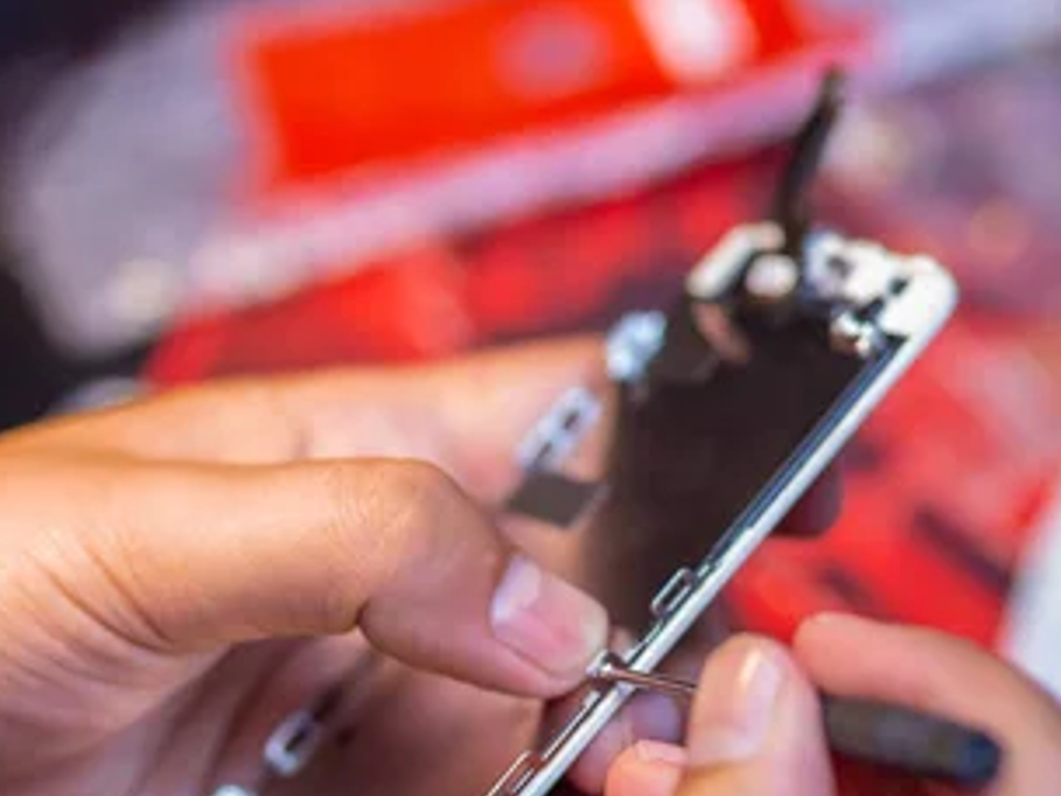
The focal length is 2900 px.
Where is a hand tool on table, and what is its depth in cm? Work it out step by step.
Pixel: (867, 731)
Edge pixels: (591, 668), (996, 762)
Span in the image = sqrt((996 - 591)^2 + (762 - 668)^2) = 416 px
Actual span ≈ 4.7 cm
Distance from the camera = focal length * actual span / span in the image = 2900 * 4.7 / 416 = 32.8 cm
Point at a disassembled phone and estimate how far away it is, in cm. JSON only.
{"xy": [643, 553], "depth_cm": 38.3}
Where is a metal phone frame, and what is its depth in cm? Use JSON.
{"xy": [546, 762], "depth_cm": 36.6}
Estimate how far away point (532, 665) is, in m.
0.367
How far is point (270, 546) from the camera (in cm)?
36.7
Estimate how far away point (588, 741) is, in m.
0.368
